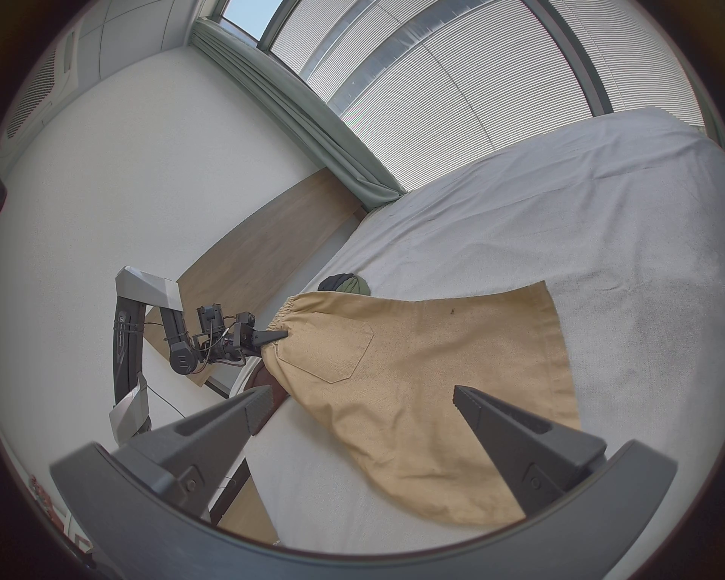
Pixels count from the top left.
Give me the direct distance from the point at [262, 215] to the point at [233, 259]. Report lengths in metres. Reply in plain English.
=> Somewhere around 0.297 meters.
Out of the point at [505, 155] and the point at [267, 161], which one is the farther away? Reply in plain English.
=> Looks like the point at [267, 161].
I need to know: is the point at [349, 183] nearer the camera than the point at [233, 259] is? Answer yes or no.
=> no
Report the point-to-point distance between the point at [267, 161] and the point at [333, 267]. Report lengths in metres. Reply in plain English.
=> I'd say 0.877 meters.
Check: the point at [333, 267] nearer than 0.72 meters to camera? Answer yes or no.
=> no
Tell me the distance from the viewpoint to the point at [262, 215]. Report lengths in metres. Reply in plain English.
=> Maybe 0.964 meters.
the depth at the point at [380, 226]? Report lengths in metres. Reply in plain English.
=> Approximately 0.921 meters.
